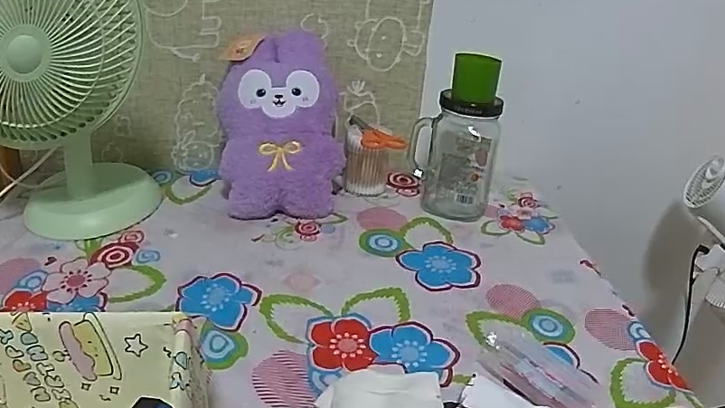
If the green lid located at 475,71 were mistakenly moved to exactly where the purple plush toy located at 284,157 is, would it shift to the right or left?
Left
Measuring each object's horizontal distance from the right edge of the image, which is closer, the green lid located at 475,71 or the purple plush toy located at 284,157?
The green lid
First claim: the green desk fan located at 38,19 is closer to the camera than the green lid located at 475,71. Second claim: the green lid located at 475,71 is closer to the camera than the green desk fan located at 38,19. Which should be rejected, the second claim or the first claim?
The second claim
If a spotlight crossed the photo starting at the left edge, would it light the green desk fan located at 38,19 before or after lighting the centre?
Before
